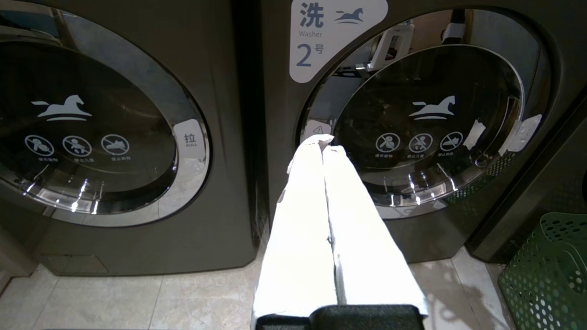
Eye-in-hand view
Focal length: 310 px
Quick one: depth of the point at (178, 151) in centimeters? It's 68.8 cm away.
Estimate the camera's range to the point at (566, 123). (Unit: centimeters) Roughly 74.7 cm from the viewpoint.
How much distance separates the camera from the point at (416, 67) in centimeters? Its depth is about 59.2 cm.
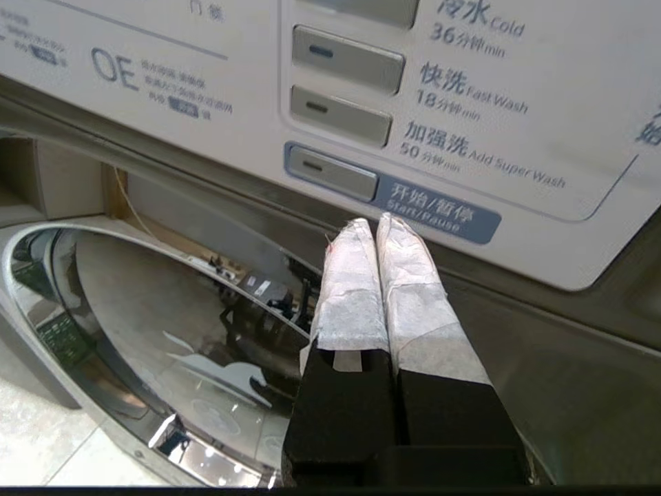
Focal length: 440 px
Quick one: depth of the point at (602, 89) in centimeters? It's 8.8 cm away.
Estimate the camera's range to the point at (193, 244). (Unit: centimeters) Roughly 21.3 cm from the viewpoint.
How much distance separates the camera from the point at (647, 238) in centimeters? Its depth is about 10.8 cm.
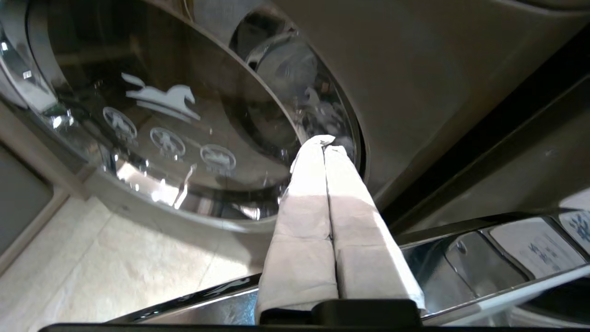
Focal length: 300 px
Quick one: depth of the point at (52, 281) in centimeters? It's 83.2 cm away.
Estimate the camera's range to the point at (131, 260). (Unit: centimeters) Roughly 88.2 cm from the viewpoint.
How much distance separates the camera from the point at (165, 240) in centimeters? Its depth is about 92.1 cm.
